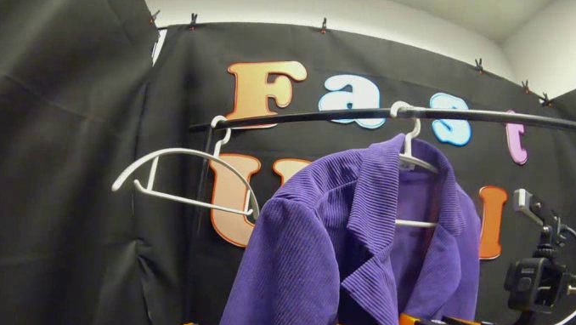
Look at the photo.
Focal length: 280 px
(1) Relative to the camera, is the black metal rail at pixel x=492, y=116 nearer than the purple corduroy jacket at pixel x=322, y=290? Reply YES or NO.
Solution: NO.
(2) What's the range from the camera to the spot at x=86, y=227 in cm? A rough figure will do.
Solution: 53
(3) Need depth of the spot at x=359, y=99 from the camera. Report lengths in cm. A rough figure will do.
Solution: 83
(4) The spot at x=474, y=183 closer than 200 cm to the lens? Reply YES or NO.
Solution: YES.
(5) The spot at x=59, y=318 vs the spot at x=297, y=100: is the first one farther from the camera? Reply YES or NO.
Solution: NO.
(6) Camera-to-spot at x=119, y=259 range in cm? A rough figure will do.
Solution: 64
